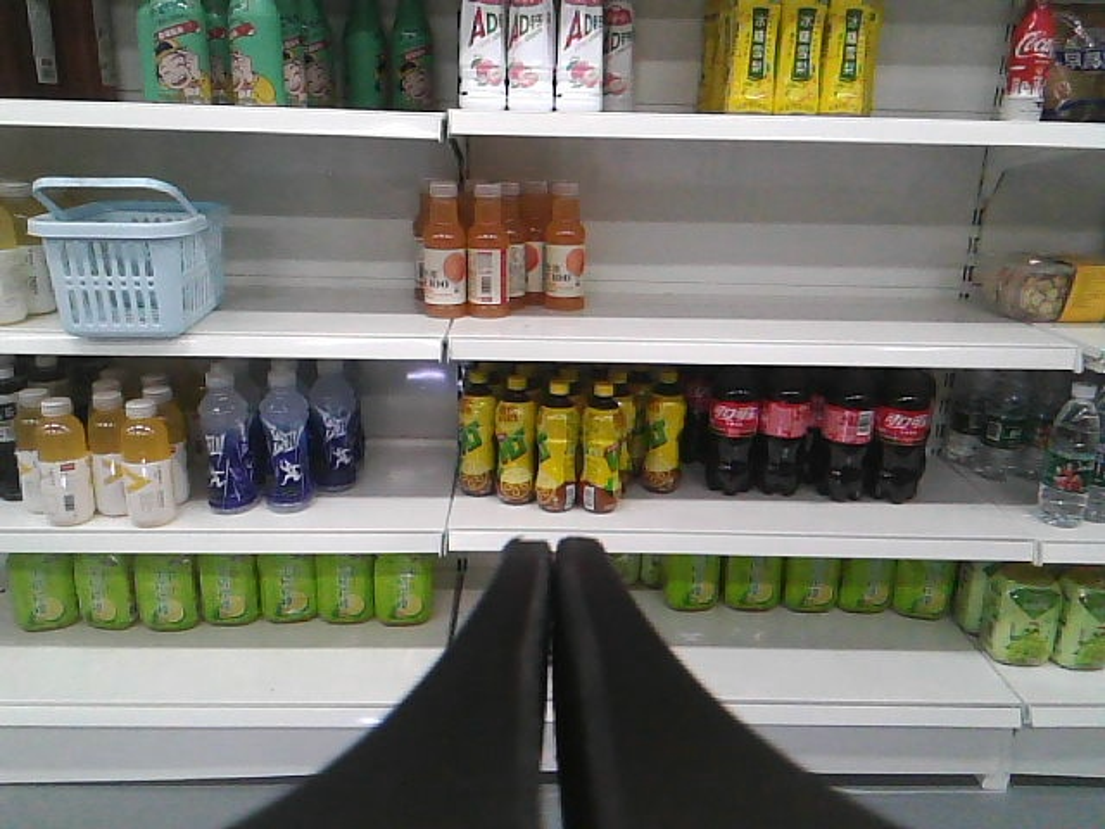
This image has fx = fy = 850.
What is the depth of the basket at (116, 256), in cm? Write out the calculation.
True size ≈ 23.3 cm
Opposite edges: (45, 255), (221, 259)
Apparent size = √((221 - 45)² + (259 - 255)²) = 176 px
Depth = focal length · true size / apparent size = 850 · 23.3 / 176 = 112.5 cm
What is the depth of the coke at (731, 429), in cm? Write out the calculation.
True size ≈ 7.7 cm
Opposite edges: (709, 428), (757, 432)
Apparent size = √((757 - 709)² + (432 - 428)²) = 48 px
Depth = focal length · true size / apparent size = 850 · 7.7 / 48 = 136.4 cm
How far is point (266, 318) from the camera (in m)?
1.248
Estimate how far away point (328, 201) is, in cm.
145.1
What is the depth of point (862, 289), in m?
1.509
